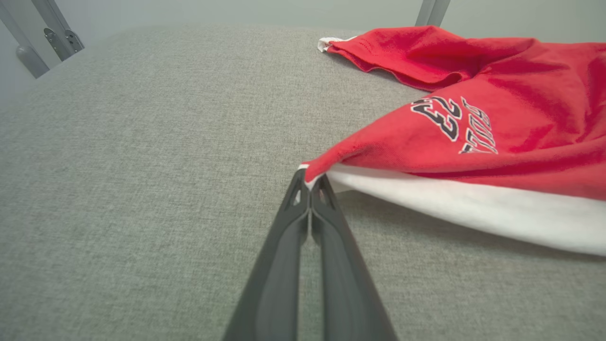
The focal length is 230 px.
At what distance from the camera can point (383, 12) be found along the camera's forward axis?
559 mm

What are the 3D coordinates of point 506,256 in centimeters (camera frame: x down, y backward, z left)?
(4.6, -11.1, -10.1)

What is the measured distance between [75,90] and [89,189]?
122 mm

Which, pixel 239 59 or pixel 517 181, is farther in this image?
pixel 239 59

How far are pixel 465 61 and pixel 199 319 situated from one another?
0.258m

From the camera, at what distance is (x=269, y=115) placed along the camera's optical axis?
0.166m

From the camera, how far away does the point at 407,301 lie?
9.8 centimetres

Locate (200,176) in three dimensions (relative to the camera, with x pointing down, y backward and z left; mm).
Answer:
(8, -132, 59)

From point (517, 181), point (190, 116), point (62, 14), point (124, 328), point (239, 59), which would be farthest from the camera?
point (62, 14)

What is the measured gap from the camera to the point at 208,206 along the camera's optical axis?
4.77 inches

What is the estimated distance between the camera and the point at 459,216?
110mm

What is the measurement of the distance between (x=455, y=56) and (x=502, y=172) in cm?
12.3

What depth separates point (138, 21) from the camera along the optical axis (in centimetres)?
54.4

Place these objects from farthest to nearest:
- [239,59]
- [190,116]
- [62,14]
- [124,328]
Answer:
[62,14]
[239,59]
[190,116]
[124,328]

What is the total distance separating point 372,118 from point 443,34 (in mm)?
105

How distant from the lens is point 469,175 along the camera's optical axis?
0.400 feet

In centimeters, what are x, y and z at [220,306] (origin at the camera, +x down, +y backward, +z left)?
(6.0, -9.5, 3.4)

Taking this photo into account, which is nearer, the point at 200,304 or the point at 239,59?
the point at 200,304

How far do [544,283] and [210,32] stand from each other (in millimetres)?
341

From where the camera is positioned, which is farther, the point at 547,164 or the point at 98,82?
the point at 98,82

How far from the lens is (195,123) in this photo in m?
0.159

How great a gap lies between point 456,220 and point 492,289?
34mm

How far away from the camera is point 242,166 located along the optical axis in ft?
0.451
